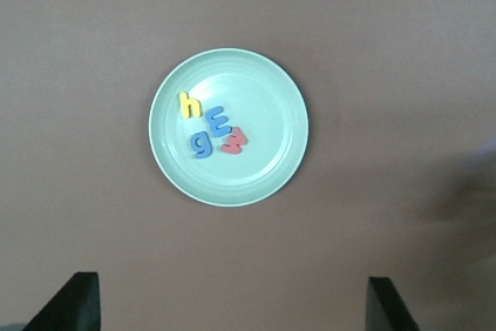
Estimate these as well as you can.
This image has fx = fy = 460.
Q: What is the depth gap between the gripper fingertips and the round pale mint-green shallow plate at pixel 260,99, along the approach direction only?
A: 42.8 cm.
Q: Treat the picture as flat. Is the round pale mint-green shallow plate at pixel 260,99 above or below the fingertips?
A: Above.
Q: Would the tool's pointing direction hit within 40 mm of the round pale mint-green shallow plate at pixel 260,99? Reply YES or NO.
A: NO.
